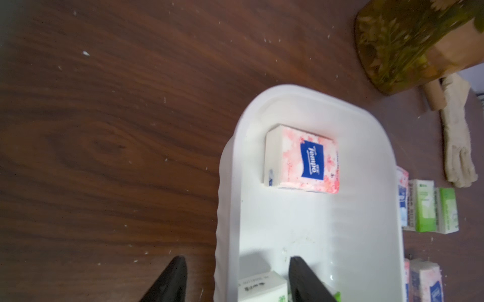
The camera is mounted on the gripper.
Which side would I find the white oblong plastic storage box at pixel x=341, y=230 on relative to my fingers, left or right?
right

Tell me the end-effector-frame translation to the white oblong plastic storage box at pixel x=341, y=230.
right: 11.6 cm; down: 6.5 cm; forward: 8.2 cm

